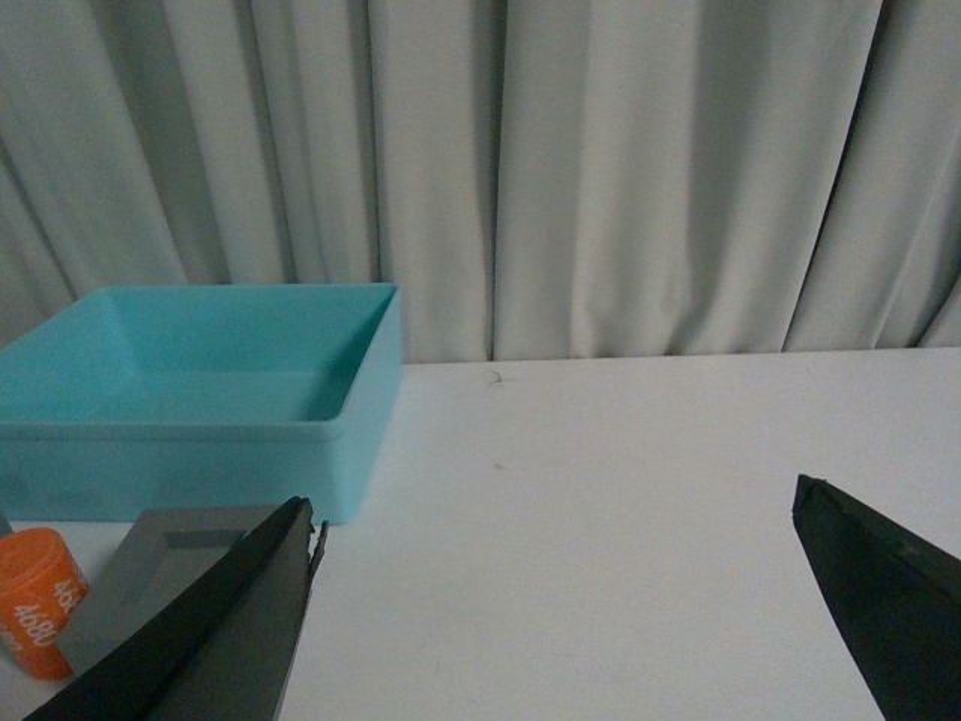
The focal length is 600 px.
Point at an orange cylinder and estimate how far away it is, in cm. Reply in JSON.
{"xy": [38, 603], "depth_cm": 32.5}
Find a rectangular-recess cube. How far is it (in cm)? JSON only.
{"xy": [167, 564], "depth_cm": 34.2}
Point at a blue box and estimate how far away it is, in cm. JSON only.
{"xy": [197, 407], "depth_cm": 59.4}
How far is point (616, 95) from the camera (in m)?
0.506
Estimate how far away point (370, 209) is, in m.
0.570
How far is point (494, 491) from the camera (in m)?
0.486
